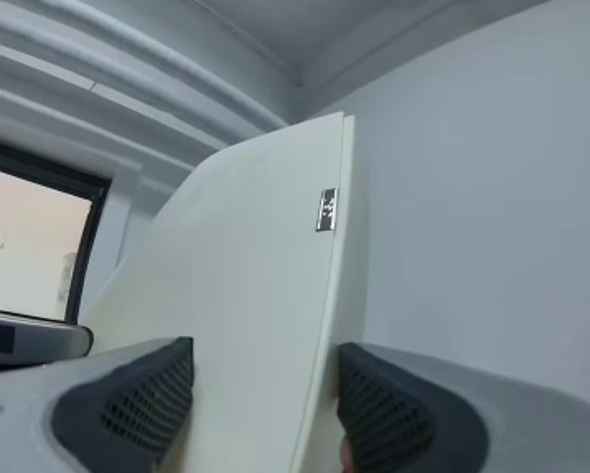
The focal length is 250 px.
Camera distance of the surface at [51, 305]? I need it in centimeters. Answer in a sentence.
The distance from the camera to the surface at [51, 305] is 90.0 cm.
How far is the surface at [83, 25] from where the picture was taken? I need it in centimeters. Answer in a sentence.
Relative to the camera, the surface at [83, 25] sits at a depth of 49.5 cm.
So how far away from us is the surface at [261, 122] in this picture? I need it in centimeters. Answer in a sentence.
Relative to the camera, the surface at [261, 122] sits at a depth of 112.1 cm.
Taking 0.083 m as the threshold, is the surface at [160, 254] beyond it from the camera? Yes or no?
yes
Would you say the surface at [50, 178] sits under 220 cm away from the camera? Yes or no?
yes
